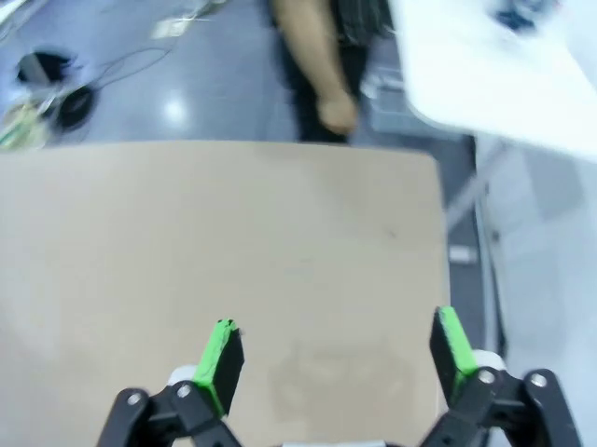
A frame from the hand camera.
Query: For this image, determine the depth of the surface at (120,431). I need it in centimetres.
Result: 7 cm
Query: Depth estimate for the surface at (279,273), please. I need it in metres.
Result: 0.41 m
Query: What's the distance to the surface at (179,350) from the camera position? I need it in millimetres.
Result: 376 mm
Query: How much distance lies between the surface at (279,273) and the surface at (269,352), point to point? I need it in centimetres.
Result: 10 cm
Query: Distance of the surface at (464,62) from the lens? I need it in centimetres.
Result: 58 cm
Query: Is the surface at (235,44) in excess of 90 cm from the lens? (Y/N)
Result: Y
